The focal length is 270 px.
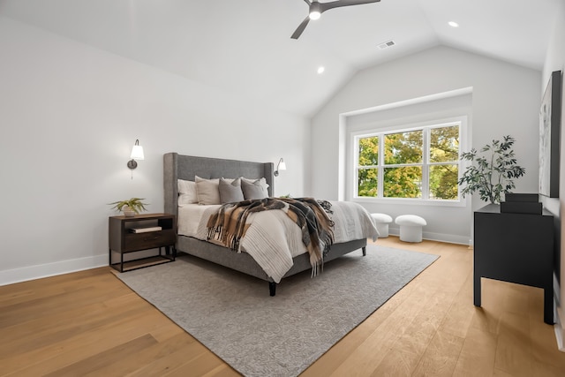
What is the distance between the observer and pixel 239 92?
4.88 m

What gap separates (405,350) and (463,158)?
160 inches

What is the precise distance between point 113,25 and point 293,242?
3167 mm

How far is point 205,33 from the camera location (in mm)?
3635

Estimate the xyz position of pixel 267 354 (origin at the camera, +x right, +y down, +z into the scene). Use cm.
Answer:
(-8, 96, 159)

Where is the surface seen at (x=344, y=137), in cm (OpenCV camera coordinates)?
(143, -118, 630)

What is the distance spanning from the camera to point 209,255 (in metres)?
3.04

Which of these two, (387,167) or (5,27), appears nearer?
(5,27)

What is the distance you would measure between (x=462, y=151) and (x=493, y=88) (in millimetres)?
1059

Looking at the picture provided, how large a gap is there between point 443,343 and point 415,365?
1.19ft

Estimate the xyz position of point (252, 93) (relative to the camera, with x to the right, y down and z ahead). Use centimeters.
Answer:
(-56, -175, 502)

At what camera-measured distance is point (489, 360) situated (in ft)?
5.06

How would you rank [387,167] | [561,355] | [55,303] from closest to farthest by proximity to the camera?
[561,355], [55,303], [387,167]

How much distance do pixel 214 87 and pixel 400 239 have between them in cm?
415

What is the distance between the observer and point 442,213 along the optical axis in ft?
16.1

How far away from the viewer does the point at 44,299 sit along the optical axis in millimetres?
2361

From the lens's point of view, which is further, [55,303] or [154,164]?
[154,164]

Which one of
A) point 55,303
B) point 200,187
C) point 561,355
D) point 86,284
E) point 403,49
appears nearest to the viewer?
point 561,355

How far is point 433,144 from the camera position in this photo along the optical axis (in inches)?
204

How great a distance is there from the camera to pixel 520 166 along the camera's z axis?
396 cm

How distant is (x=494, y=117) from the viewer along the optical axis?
4.20 meters

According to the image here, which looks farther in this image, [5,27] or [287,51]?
[287,51]

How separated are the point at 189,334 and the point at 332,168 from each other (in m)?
4.96
